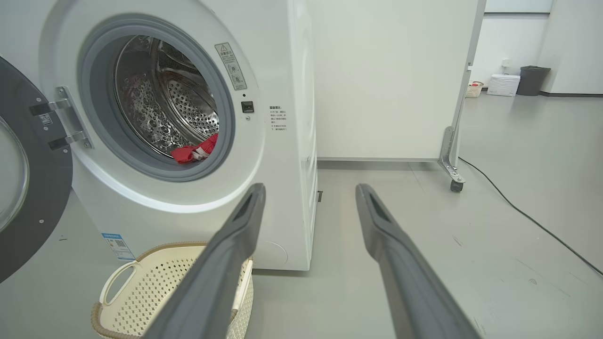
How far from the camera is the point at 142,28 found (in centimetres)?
36.7

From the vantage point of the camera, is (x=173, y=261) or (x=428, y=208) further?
(x=428, y=208)

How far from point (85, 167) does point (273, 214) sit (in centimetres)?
43.4

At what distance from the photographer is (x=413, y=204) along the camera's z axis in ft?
2.887

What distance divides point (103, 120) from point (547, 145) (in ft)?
6.556

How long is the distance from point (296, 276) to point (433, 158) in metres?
0.824

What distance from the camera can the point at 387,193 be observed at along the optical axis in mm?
948

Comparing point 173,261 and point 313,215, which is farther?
point 313,215

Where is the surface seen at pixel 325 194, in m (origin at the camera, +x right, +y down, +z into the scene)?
(0.107, 0.030, 0.978)

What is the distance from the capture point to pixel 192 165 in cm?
50.9

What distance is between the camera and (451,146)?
3.249ft

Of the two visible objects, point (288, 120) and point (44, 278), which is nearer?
point (288, 120)

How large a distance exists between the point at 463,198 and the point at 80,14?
1.181 metres

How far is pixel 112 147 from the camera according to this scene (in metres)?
0.500

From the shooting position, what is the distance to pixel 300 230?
534mm

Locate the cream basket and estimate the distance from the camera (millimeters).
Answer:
(141, 283), 513 millimeters

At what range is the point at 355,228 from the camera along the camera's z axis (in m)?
0.782

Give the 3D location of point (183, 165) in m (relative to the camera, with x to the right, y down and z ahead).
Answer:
(-0.269, -0.052, 0.531)

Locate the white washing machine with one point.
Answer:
[287,155]
